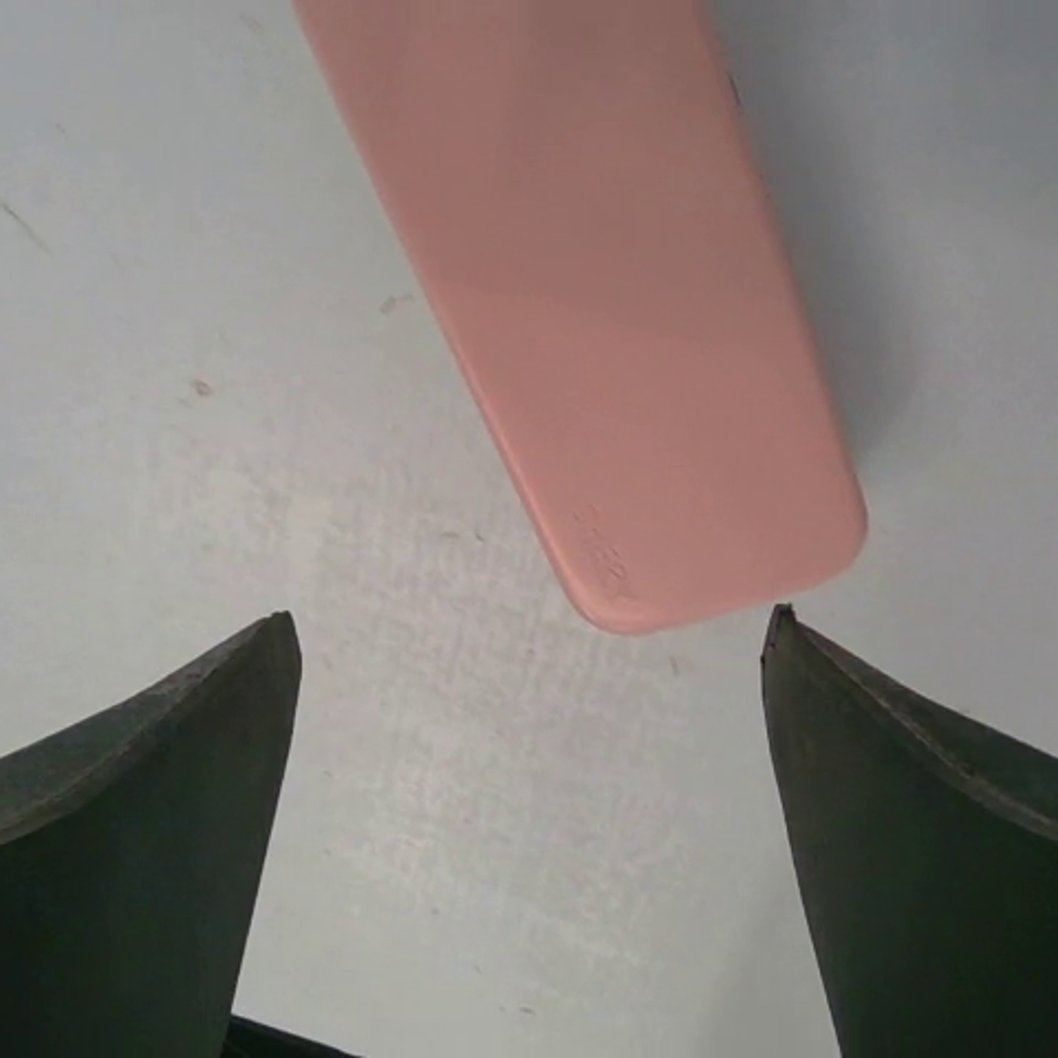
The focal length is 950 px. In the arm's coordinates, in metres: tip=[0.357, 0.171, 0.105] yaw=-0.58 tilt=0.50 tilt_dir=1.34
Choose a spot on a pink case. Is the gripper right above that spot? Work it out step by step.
Pink case: pixel (545, 122)
Where the gripper would land: (581, 488)
Gap right in the image ≈ -0.009 m
Gap up in the image ≈ 0.073 m
Image right, in the arm's axes = (cos(yaw), sin(yaw)) = (cos(-0.58), sin(-0.58)) = (0.836, -0.548)
Image up, in the arm's axes = (-sin(yaw), cos(yaw)) = (0.548, 0.836)
Move = gap right × image right + gap up × image up = -0.009 × (0.836, -0.548) + 0.073 × (0.548, 0.836) = (0.032, 0.066) m
Goal = tip + move = (0.357, 0.171) + (0.032, 0.066) = (0.389, 0.237) m
Distance to move = √(0.032² + 0.066²) = 0.073 m
Lined up (within 0.02 m)? 0.073 ≥ 0.02, so no
